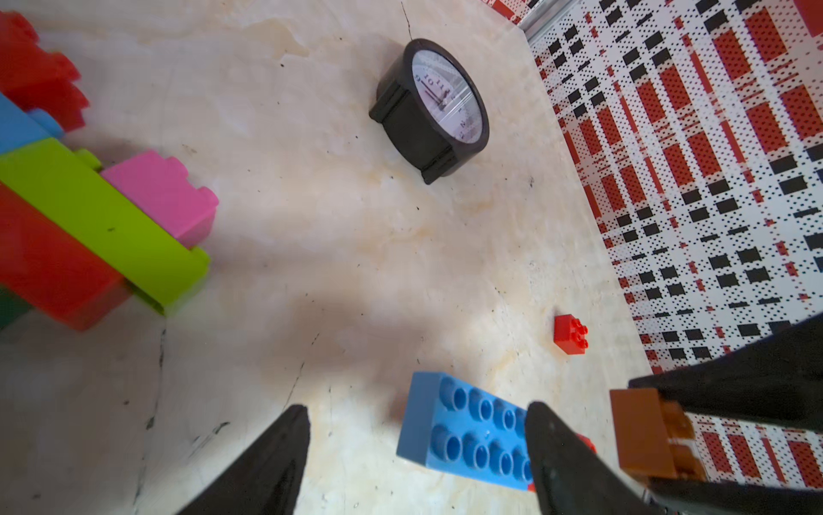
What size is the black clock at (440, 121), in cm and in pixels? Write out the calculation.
Actual size ≈ 9.5 cm
Edge pixels: (393, 64), (470, 157)
Size in the image = √((470 − 393)² + (157 − 64)²) = 121 px
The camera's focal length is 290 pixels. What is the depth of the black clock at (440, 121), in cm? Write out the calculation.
Distance from the camera = focal length × actual size ÷ size in the image = 290 × 9.5 ÷ 121 = 22.8 cm
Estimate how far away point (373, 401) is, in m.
0.178
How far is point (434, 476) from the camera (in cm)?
19.0
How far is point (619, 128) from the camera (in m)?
0.551
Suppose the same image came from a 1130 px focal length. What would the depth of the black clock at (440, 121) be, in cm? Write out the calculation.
Distance from the camera = focal length × actual size ÷ size in the image = 1130 × 9.5 ÷ 121 = 88.7 cm
